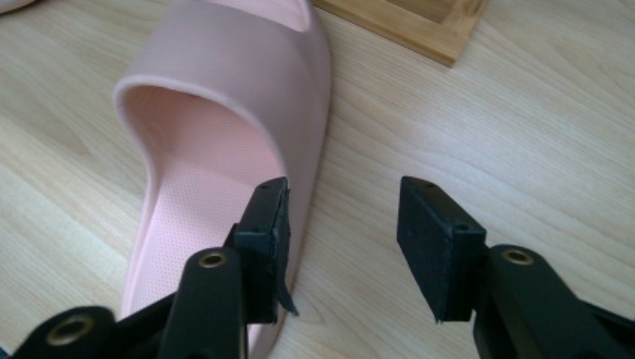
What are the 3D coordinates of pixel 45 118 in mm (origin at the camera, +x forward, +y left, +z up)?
(234, 196, 44)

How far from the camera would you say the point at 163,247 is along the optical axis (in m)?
0.175

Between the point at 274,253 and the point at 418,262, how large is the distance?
40 millimetres

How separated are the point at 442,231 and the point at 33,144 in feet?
0.916

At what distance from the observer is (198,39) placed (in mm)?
153

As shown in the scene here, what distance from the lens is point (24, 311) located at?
0.201m

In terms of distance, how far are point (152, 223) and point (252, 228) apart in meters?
0.129

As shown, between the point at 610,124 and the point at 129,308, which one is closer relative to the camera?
the point at 129,308

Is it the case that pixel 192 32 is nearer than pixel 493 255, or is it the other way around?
pixel 493 255

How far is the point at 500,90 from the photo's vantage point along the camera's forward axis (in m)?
0.216

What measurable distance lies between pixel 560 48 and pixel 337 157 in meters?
0.171

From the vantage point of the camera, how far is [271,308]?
0.077 metres

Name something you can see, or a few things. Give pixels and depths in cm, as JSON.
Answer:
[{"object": "table", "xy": [524, 135], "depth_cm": 20.7}]

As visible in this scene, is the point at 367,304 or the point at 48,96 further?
the point at 48,96

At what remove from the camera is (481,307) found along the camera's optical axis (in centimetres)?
7.1

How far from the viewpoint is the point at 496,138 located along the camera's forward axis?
20.8cm

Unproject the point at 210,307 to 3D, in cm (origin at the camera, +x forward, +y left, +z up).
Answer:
(5.7, 1.9, -2.3)

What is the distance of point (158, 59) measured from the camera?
14.4cm
